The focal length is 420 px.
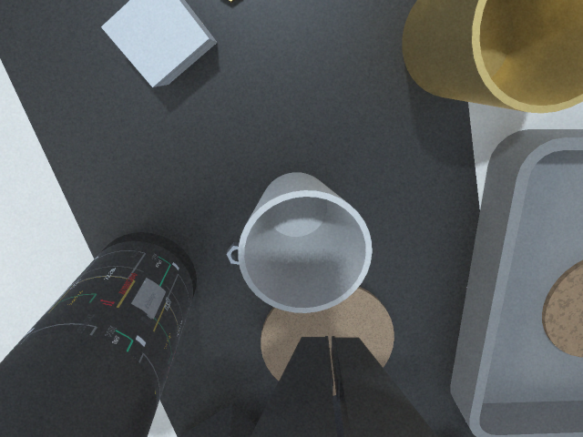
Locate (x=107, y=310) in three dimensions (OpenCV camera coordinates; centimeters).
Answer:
(-8.3, 4.2, 19.1)

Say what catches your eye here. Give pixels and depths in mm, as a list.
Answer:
- coaster (332, 321): 303 mm
- block (159, 37): 205 mm
- bottle (101, 346): 171 mm
- nut (230, 255): 278 mm
- cup (303, 246): 268 mm
- mug (512, 52): 242 mm

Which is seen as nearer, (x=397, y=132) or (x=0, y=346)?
(x=397, y=132)

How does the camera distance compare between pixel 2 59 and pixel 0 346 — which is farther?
pixel 0 346

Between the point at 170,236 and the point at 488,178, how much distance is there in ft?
0.690

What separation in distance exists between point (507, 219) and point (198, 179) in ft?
0.623

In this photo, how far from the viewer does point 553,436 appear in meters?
0.311

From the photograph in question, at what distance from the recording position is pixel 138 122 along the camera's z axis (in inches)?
9.97

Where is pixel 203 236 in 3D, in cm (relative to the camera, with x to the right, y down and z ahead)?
(-5.8, 1.2, 28.0)

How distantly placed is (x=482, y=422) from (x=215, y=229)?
9.63 inches

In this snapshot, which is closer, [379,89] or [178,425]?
[379,89]

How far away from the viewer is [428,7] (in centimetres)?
21.0

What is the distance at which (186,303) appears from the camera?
25.4 cm

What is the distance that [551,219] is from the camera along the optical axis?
285mm

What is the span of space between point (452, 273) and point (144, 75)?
0.235m

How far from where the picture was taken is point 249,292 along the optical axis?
29.6cm

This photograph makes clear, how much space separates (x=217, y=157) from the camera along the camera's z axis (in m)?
0.263

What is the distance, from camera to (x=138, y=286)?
21.8 cm
